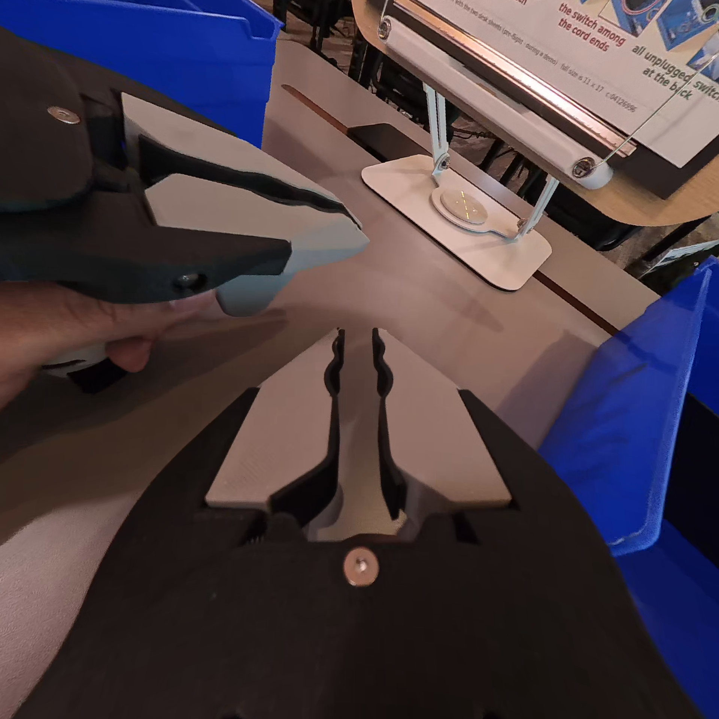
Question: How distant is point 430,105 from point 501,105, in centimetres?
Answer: Roughly 12.4 centimetres.

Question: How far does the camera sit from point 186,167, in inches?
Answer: Roughly 4.1 inches.

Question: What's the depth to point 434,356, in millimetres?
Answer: Roughly 235 millimetres.

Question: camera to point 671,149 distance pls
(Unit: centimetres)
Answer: Roughly 17.8 centimetres.

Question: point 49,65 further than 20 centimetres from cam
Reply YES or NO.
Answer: NO.

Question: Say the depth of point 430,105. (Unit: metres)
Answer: Roughly 0.300 metres.

